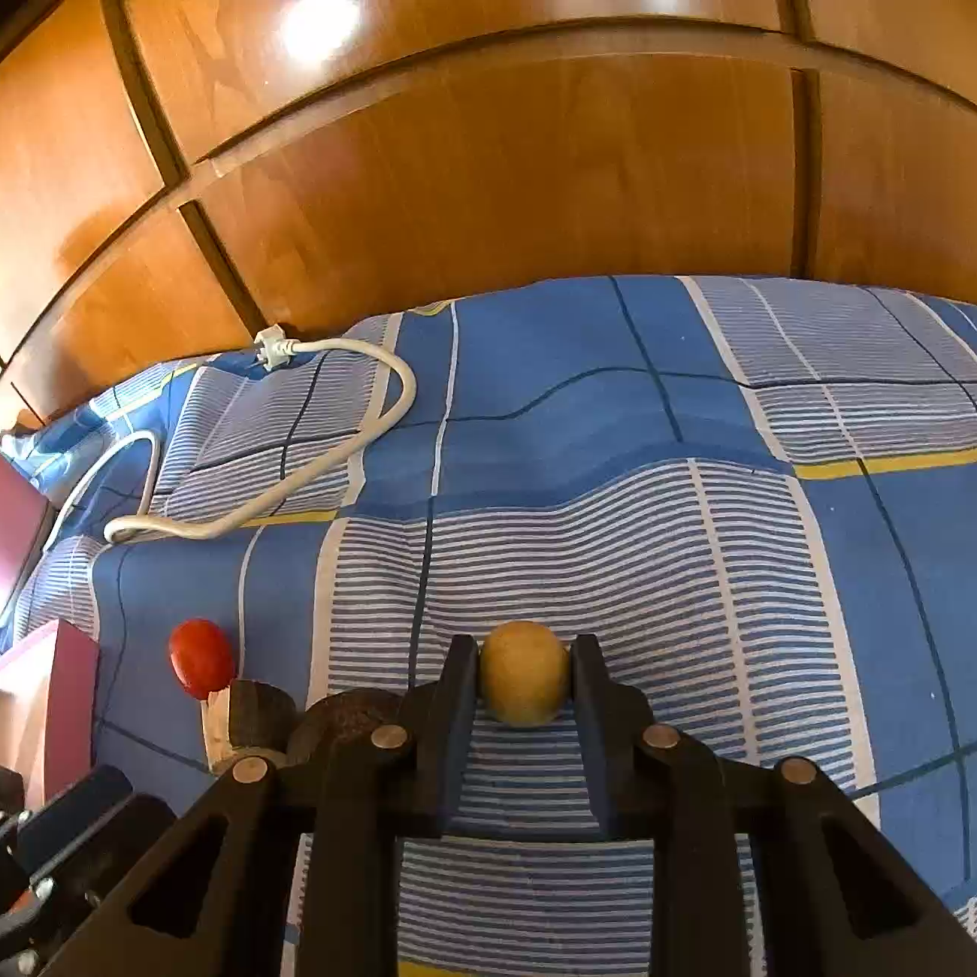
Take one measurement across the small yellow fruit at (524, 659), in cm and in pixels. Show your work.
Physical size ≈ 2.6 cm
Opposite edges: (524, 621), (524, 726)
Apparent size = 726 - 621 = 105 px
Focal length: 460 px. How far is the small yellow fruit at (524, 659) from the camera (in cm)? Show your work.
Distance from the camera = focal length * physical size / apparent size = 460 * 2.6 / 105 = 11.4 cm
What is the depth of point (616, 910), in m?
0.081
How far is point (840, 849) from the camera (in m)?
0.045
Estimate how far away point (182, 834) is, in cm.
4.4
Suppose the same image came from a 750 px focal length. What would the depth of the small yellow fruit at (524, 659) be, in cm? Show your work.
Distance from the camera = focal length * physical size / apparent size = 750 * 2.6 / 105 = 18.6 cm
